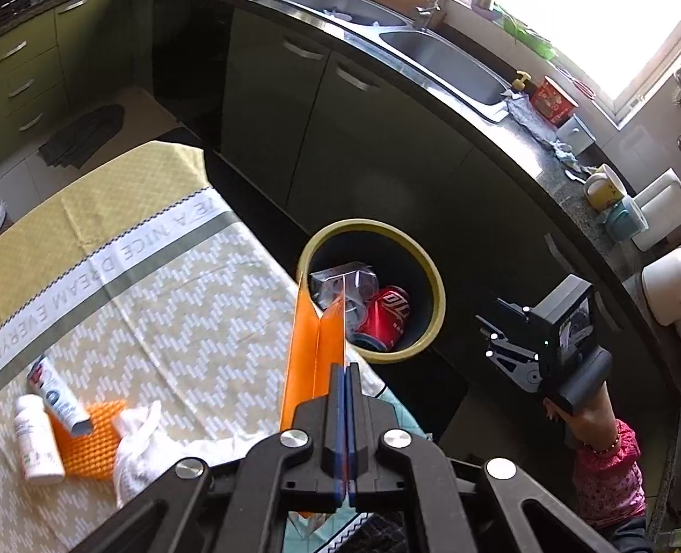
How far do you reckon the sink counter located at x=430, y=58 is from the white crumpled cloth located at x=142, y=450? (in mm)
about 1178 millimetres

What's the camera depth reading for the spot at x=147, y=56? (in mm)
about 1134 millimetres

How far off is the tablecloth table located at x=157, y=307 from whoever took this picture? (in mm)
about 326 millimetres

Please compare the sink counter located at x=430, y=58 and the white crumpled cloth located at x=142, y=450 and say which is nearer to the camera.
the white crumpled cloth

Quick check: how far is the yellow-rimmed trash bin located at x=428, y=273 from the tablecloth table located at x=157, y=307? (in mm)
about 409 millimetres

